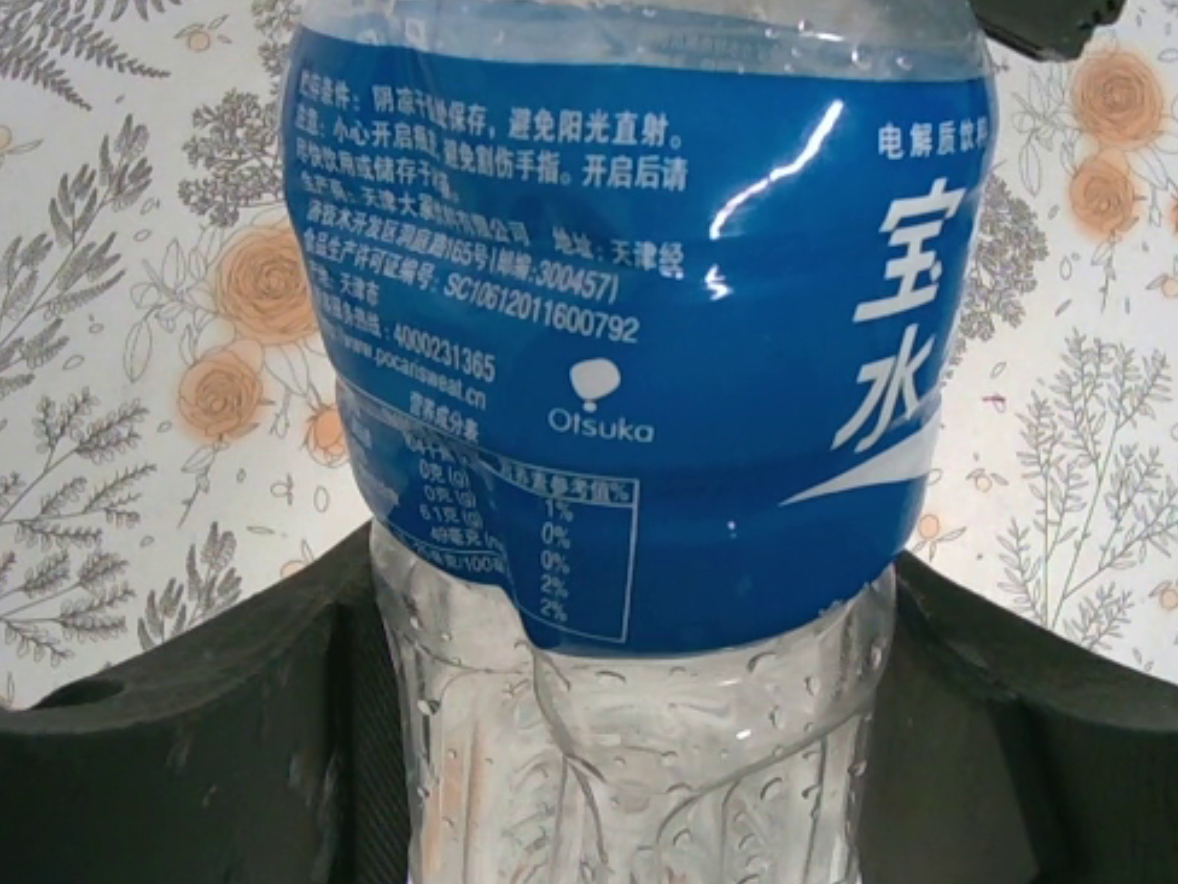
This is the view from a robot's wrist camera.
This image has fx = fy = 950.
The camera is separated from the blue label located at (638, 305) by 0.064m.
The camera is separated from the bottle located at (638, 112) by 0.060m.
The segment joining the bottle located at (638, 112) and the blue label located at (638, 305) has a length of 0.013m.
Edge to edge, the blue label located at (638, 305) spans 0.053m.
